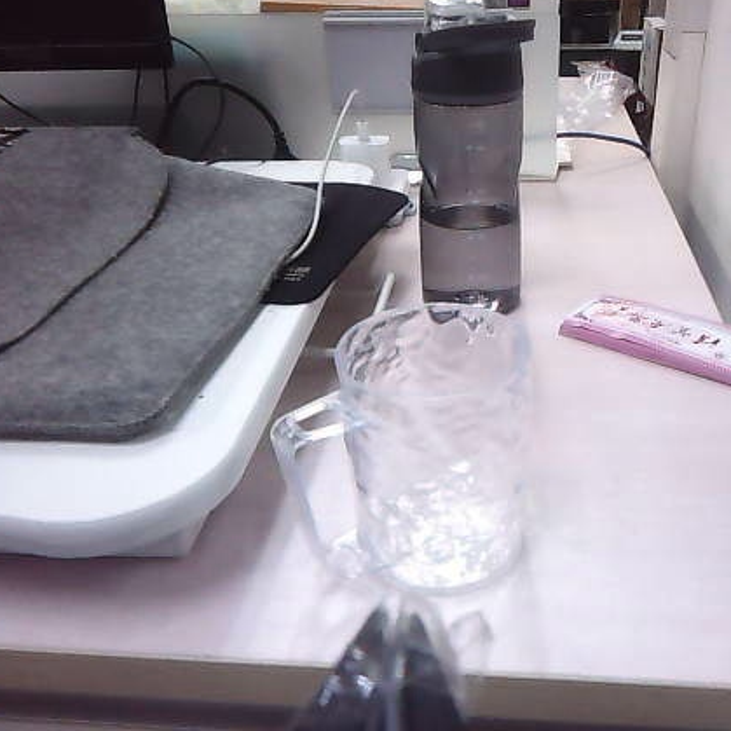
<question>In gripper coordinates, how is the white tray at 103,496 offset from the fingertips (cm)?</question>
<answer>12.7 cm to the left, then 12.3 cm down, then 16.0 cm forward</answer>
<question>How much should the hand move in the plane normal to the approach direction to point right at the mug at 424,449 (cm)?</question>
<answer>0.8 cm to the left, then 10.9 cm down</answer>
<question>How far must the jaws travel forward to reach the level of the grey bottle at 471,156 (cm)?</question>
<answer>approx. 41.7 cm</answer>
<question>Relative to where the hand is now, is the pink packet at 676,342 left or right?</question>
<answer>right</answer>
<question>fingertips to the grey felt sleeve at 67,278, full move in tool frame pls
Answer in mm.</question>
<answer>211 mm to the left, then 113 mm down, then 322 mm forward</answer>
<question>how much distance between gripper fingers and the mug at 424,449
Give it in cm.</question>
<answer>approx. 20.3 cm</answer>
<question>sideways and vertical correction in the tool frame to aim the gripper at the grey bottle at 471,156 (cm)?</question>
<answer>0.8 cm to the right, then 7.4 cm down</answer>
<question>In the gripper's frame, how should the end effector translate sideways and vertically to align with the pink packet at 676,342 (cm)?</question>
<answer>13.6 cm to the right, then 17.4 cm down</answer>
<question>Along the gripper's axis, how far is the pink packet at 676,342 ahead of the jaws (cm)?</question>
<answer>approx. 35.9 cm</answer>
